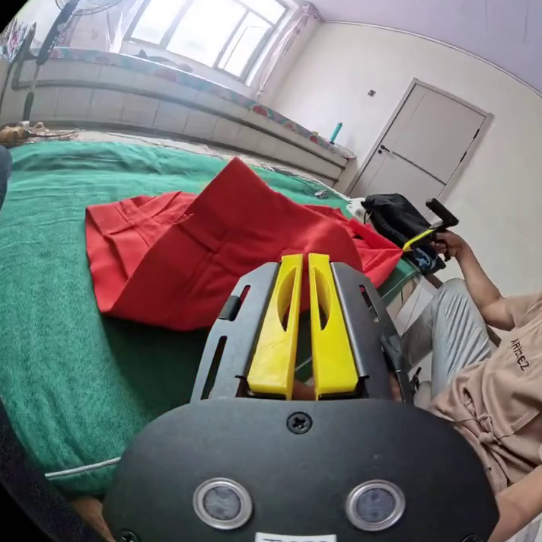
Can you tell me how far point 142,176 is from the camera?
0.451 meters

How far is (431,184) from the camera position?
1932 millimetres

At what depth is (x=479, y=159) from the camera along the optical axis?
143.5cm

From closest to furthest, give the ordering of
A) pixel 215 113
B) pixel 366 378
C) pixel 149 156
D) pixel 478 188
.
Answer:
1. pixel 366 378
2. pixel 149 156
3. pixel 215 113
4. pixel 478 188

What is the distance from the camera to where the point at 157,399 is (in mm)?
148

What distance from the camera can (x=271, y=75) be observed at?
9.226ft

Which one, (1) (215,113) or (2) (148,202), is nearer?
(2) (148,202)

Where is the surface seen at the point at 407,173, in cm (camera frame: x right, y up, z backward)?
(165.6, 120.5, -210.5)

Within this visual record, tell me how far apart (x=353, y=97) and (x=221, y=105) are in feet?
7.506

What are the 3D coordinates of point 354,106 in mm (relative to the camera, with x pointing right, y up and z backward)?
(1113, 2377, -2346)

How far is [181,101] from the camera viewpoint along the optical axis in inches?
43.06

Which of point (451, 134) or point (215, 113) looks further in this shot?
point (451, 134)

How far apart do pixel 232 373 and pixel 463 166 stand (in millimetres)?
2943

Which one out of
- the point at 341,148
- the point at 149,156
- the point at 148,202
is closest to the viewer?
the point at 148,202

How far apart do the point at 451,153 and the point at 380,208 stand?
82.47 inches

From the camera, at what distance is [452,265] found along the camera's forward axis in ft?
6.276

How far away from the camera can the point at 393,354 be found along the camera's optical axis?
6.6cm

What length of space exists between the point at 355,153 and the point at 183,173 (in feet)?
9.056

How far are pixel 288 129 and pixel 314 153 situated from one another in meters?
0.547

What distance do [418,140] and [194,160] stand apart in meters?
2.705

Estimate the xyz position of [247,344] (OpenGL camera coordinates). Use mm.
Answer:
(-9, -27, -77)

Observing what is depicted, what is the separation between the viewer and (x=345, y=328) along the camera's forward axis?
0.079 meters

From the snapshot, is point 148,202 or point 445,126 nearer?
point 148,202
